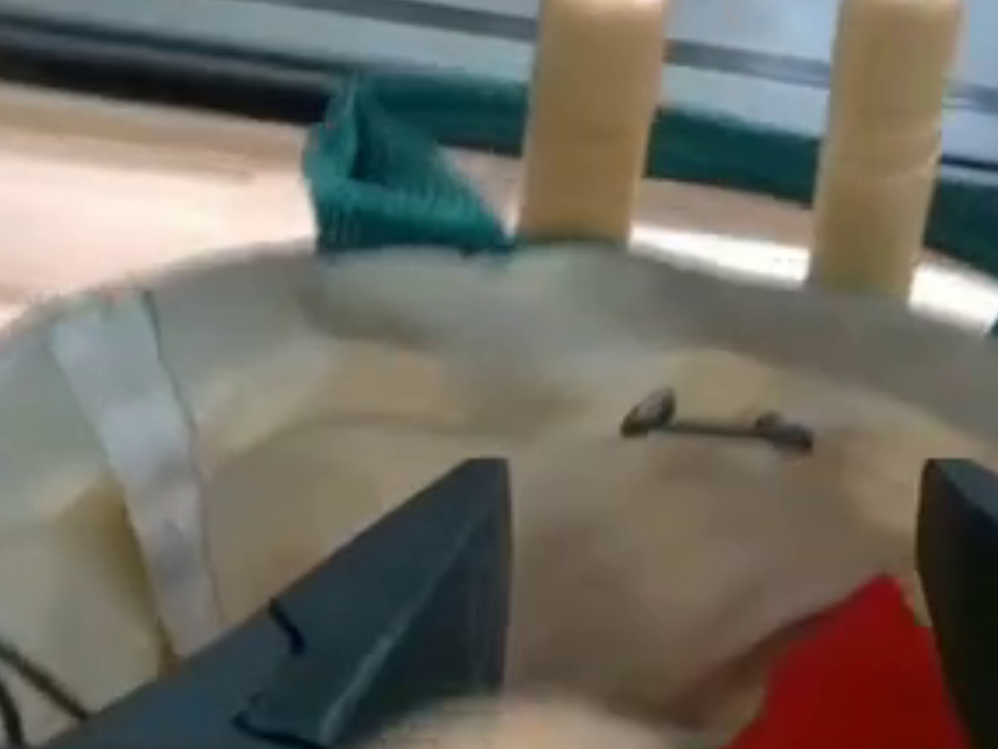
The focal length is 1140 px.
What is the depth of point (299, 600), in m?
0.075
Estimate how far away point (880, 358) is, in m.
0.170
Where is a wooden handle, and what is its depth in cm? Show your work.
Position in the image: (600, 22)
Edge pixels: (534, 89), (656, 101)
Size in pixels = sqrt((656 - 534)**2 + (101 - 89)**2) = 123 px
True size ~ 1.6 cm
Depth = focal length * true size / size in pixels = 1140 * 1.6 / 123 = 14.8 cm
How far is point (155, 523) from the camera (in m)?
0.160
